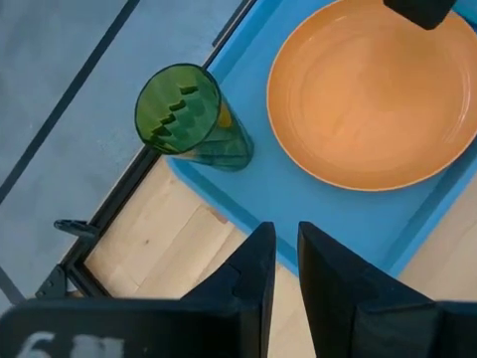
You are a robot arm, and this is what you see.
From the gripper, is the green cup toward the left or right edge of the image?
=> left
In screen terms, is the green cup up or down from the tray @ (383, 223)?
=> up
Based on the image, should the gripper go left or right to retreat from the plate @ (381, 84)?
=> left
